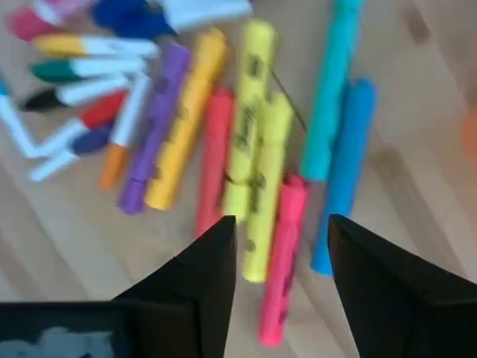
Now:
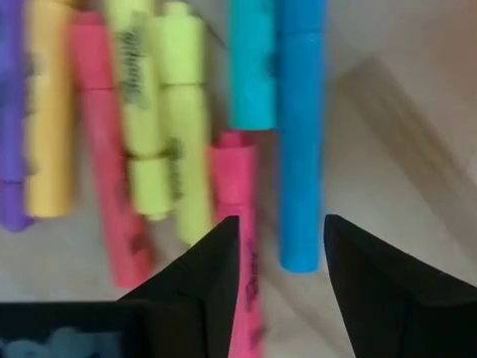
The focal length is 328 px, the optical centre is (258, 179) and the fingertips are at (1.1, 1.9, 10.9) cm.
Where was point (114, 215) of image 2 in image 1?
[207, 217]
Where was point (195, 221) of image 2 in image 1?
[262, 230]
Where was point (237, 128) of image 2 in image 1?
[303, 176]
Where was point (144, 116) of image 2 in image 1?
[244, 157]
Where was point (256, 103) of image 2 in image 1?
[318, 164]
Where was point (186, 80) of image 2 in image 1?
[278, 142]
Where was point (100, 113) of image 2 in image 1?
[216, 150]
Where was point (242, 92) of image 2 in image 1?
[311, 155]
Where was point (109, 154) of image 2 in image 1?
[214, 176]
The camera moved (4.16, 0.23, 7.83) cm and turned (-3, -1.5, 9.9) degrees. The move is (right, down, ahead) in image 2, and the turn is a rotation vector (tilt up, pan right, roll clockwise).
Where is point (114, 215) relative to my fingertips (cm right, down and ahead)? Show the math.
Same point in image 1: (207, 217)
Lens distortion: small
With the camera's turn undone = (207, 217) rotated by (3, 1.5, -9.9) degrees = (222, 207)
Shift in x = 222 - 114 = 108 px
Pixels from centre = 222 - 258 = -36 px
Depth = (focal length * move right - pixels from centre * move ahead) / shift = (328 * 4.16 - (-36) * 7.83) / 108 = (1364.48 - (-281.88)) / 108 = 1646.36 / 108 = 15.2 cm
Right of the camera = (x - centre x) * depth / focal length = (114 - 258) * 15.2 / 328 = -6.7 cm
Down from the camera = (y - centre y) * depth / focal length = (215 - 179) * 15.2 / 328 = 1.7 cm
From the fingertips = (right, down, depth) - fingertips = (-6.7, 1.7, 15.2) - (1.1, 1.9, 10.9) = (-7.8, -0.2, 4.3) cm
Would the fingertips close on that exact spot? no
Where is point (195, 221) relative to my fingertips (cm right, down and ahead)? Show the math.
Same point in image 1: (262, 230)
Lens distortion: small
With the camera's turn undone = (262, 230) rotated by (3, 1.5, -9.9) degrees = (278, 210)
Shift in x = 278 - 195 = 83 px
Pixels from centre = 278 - 258 = 20 px
Depth = (focal length * move right - pixels from centre * move ahead) / shift = (328 * 4.16 - 20 * 7.83) / 83 = (1364.48 - 156.6) / 83 = 1207.88 / 83 = 14.6 cm
Right of the camera = (x - centre x) * depth / focal length = (195 - 258) * 14.6 / 328 = -2.8 cm
Down from the camera = (y - centre y) * depth / focal length = (221 - 179) * 14.6 / 328 = 1.9 cm
From the fingertips = (right, down, depth) - fingertips = (-2.8, 1.9, 14.6) - (1.1, 1.9, 10.9) = (-3.9, 0.0, 3.7) cm
Would the fingertips close on that exact spot? no
